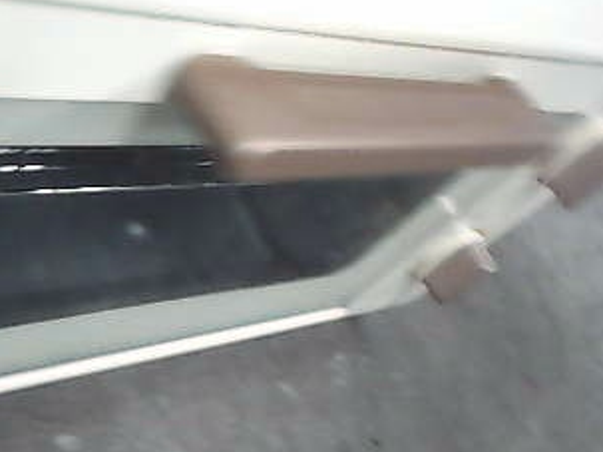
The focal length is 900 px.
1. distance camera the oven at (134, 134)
It's 20.6 centimetres away.
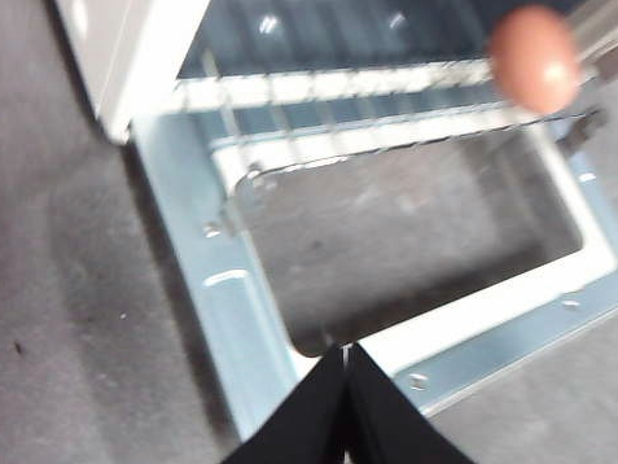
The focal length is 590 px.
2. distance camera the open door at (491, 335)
It's 30.1 centimetres away.
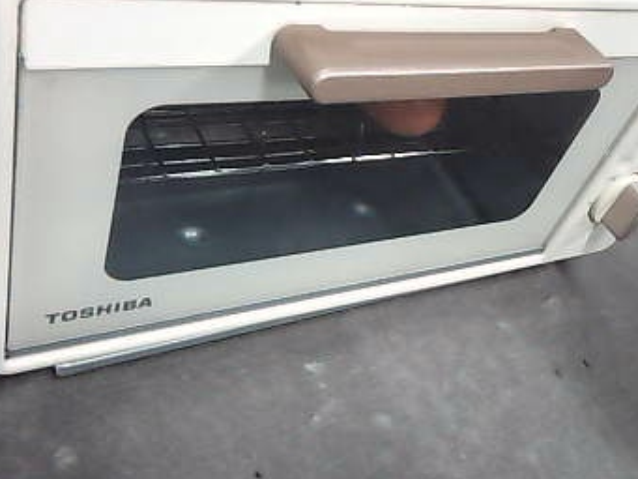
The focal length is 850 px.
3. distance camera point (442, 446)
It's 41.8 centimetres away.
